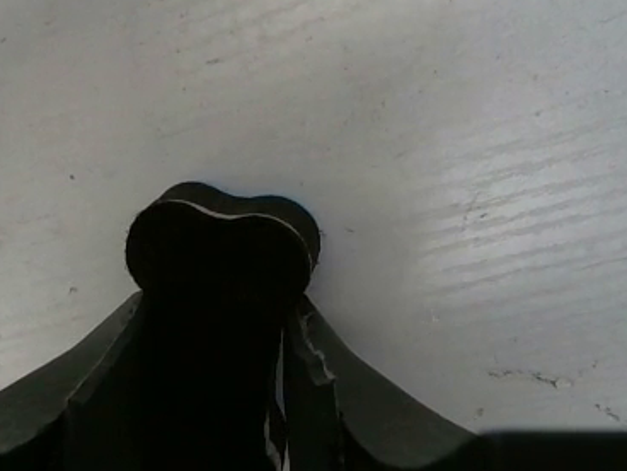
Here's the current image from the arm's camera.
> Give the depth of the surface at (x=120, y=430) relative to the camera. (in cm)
Maybe 10.7 cm.
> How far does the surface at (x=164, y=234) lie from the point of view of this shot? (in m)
Maybe 0.132 m.
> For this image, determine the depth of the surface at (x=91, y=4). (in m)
That's 0.143 m.
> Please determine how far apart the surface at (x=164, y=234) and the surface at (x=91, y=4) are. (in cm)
Around 5.6 cm.
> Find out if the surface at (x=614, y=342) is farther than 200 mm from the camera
No
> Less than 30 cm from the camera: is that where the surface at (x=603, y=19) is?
Yes
